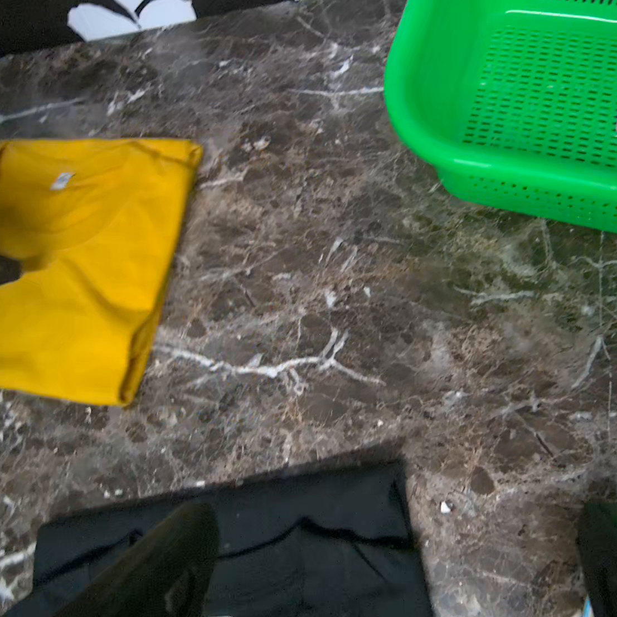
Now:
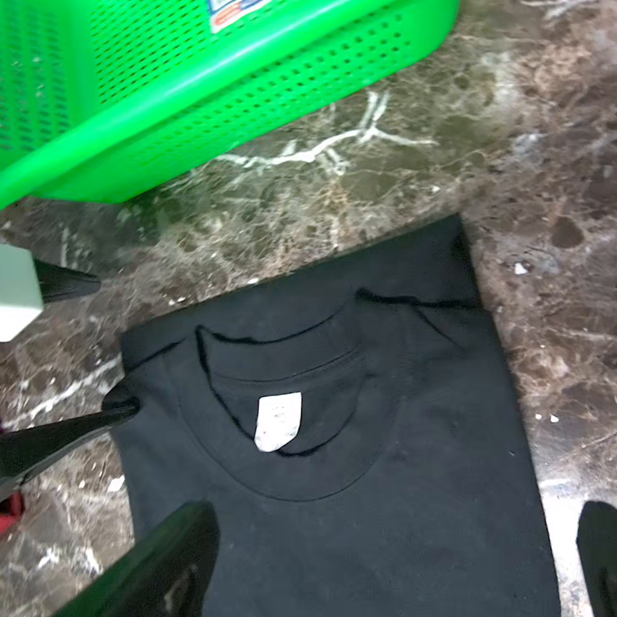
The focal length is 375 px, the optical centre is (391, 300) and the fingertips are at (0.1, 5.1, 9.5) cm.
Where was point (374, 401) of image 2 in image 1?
out of view
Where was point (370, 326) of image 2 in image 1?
[312, 558]
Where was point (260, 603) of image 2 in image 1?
out of view
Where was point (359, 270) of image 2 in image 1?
[307, 496]
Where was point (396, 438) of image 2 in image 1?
out of view
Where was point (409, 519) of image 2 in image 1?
out of view
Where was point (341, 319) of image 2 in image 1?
[285, 545]
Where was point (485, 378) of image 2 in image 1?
out of view
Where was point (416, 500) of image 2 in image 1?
out of view
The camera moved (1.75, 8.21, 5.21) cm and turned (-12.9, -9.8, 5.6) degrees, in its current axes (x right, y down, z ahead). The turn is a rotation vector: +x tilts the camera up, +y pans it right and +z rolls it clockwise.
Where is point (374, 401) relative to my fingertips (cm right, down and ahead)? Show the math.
In image 1: out of view, so can't triangulate
Depth ≈ 21.8 cm
Right of the camera ≈ -1.0 cm
Down from the camera ≈ 5.5 cm
Offset = (right, down, depth) - fingertips = (-1.0, 5.5, 21.8) - (0.1, 5.1, 9.5) = (-1.1, 0.4, 12.3) cm
If I closed now, would that point be between the fingertips? no
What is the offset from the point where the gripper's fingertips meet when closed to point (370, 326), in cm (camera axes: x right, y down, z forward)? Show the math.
In image 1: (312, 558)
Lens distortion: small, but non-square pixels can throw off triangulation
Depth ≈ 22.0 cm
Right of the camera = (x - centre x) * depth / focal length = (370 - 391) * 22.0 / 375 = -1.2 cm
Down from the camera = (y - centre y) * depth / focal length = (326 - 300) * 22.0 / 375 = 1.5 cm
Offset = (right, down, depth) - fingertips = (-1.2, 1.5, 22.0) - (0.1, 5.1, 9.5) = (-1.3, -3.6, 12.5) cm
If I closed now, would that point be between the fingertips? no
